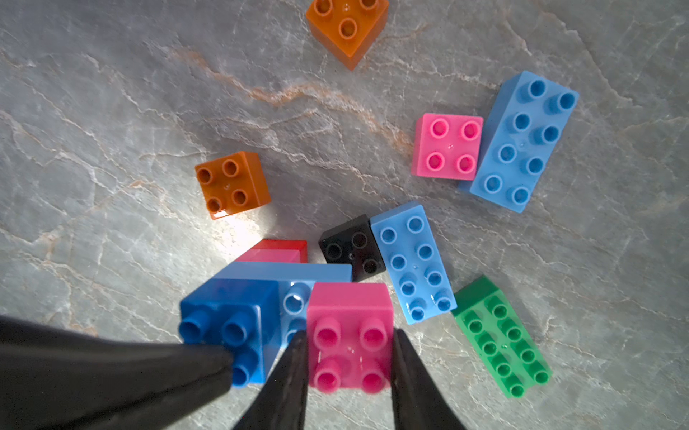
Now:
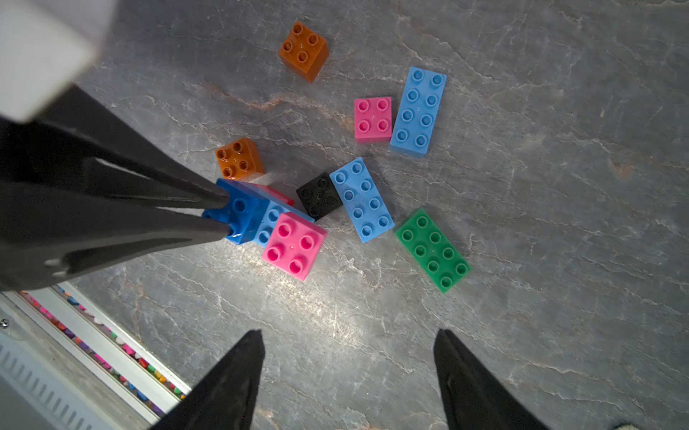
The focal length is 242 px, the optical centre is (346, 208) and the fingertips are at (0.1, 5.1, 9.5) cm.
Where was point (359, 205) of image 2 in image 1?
[412, 276]
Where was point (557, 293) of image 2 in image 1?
[642, 397]
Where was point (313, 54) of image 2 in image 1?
[365, 26]
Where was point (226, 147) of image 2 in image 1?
[213, 165]
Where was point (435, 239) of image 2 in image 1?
[513, 336]
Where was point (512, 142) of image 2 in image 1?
[636, 201]
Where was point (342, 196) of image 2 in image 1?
[388, 261]
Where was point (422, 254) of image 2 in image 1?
[492, 353]
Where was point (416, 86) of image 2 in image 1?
[531, 107]
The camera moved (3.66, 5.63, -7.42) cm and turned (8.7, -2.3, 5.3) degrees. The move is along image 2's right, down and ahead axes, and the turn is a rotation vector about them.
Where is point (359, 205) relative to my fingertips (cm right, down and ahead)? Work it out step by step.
In image 1: (412, 276)
Lens distortion: small
Without the rotation = (412, 276) rotated by (-8.7, 2.3, -5.3) degrees = (435, 311)
Disparity in y = 311 − 205 = 106 px
Pixels from centre = 311 − 208 = 103 px
Depth = (focal length × move down − pixels from centre × move ahead) / disparity = (242 × 5.63 − 103 × (-7.42)) / 106 = (1362.46 − (-764.26)) / 106 = 2126.72 / 106 = 20.1 cm
Right of the camera = (x − centre x) × depth / focal length = (359 − 346) × 20.1 / 242 = 1.1 cm
Down from the camera = (y − centre y) × depth / focal length = (205 − 208) × 20.1 / 242 = -0.2 cm
From the fingertips = (right, down, depth) − fingertips = (1.1, -0.2, 20.1) − (0.1, 5.1, 9.5) = (1.0, -5.3, 10.6) cm
Between the fingers? no
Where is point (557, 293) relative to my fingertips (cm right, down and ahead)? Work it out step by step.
In image 1: (642, 397)
Lens distortion: small
Without the rotation = (642, 397) rotated by (-8.7, 2.3, -5.3) degrees = (736, 442)
Disparity in x = 736 − 557 = 179 px
Pixels from centre = 736 − 346 = 390 px
Depth = (focal length × move right − pixels from centre × move ahead) / disparity = (242 × 3.66 − 390 × (-7.42)) / 179 = (885.72 − (-2893.8)) / 179 = 3779.52 / 179 = 21.1 cm
Right of the camera ≈ 18.5 cm
Down from the camera ≈ 6.9 cm
From the fingertips = (right, down, depth) − fingertips = (18.5, 6.9, 21.1) − (0.1, 5.1, 9.5) = (18.4, 1.8, 11.6) cm
Between the fingers? no
